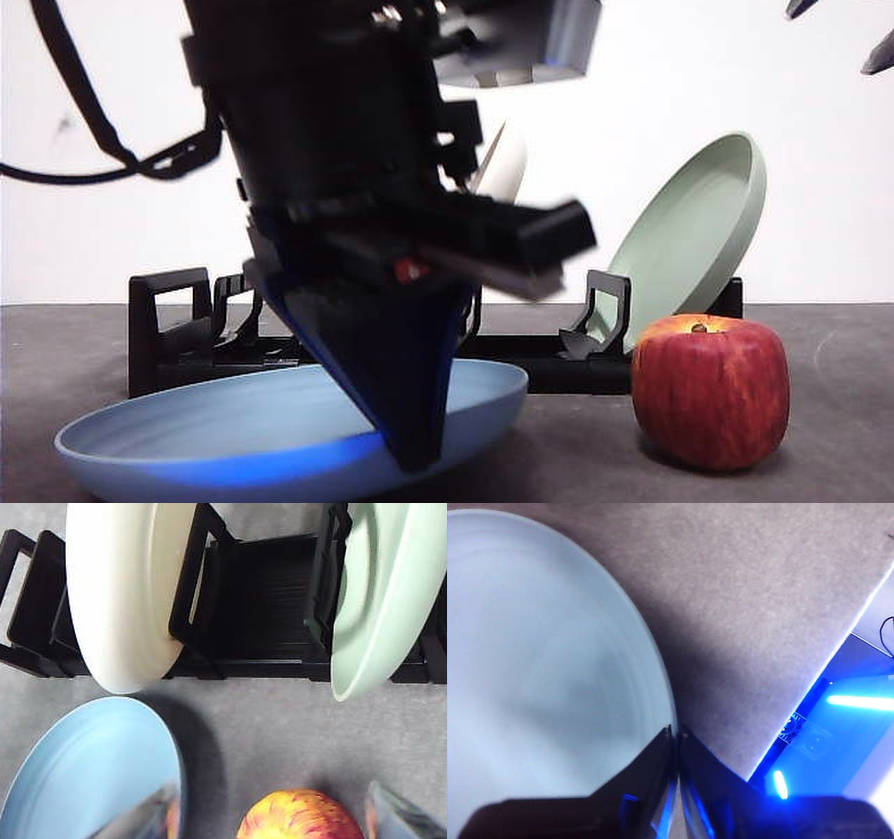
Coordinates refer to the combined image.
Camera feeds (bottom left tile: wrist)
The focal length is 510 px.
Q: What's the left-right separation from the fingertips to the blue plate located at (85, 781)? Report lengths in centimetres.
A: Something like 16.0 cm left.
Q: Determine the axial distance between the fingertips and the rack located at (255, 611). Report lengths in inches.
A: Looks like 11.4 in.
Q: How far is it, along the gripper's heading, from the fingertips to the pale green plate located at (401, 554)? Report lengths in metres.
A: Roughly 0.076 m ahead of the tips.
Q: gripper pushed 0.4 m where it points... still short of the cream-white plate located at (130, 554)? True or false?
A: false
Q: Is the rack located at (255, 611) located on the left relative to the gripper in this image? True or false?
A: true
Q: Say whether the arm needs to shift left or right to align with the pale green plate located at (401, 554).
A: Right, that's it.
